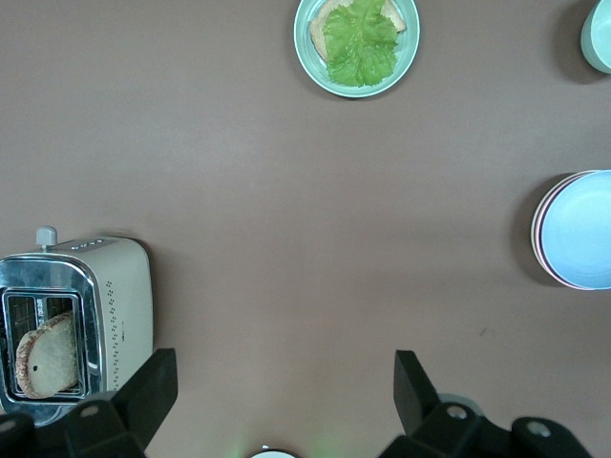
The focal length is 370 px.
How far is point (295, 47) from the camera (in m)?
0.587
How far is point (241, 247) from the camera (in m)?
0.655
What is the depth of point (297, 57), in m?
0.609
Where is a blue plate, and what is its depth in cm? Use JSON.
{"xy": [576, 228], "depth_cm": 62.3}
